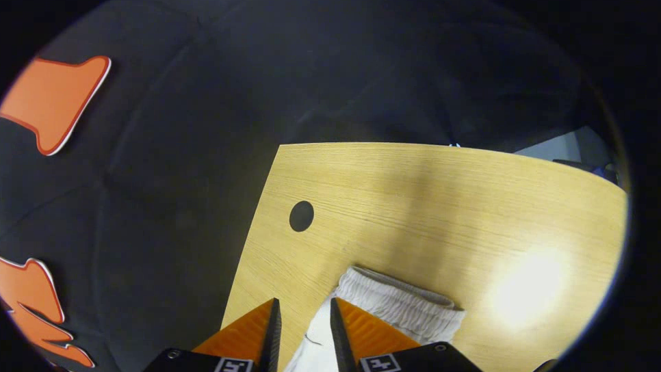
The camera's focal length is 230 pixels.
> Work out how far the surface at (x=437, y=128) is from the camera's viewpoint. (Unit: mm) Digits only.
487
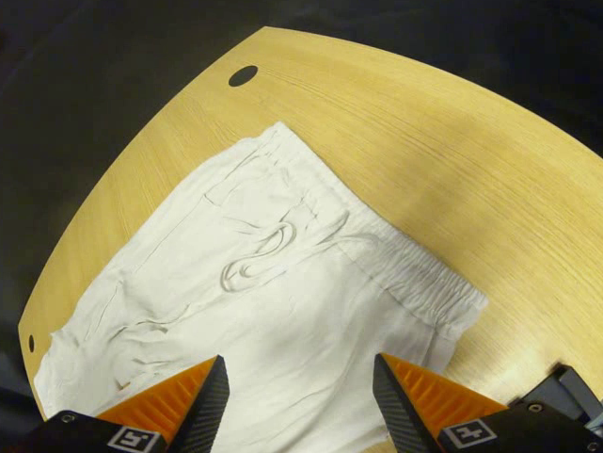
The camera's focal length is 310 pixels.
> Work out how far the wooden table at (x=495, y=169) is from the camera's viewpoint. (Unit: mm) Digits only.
208
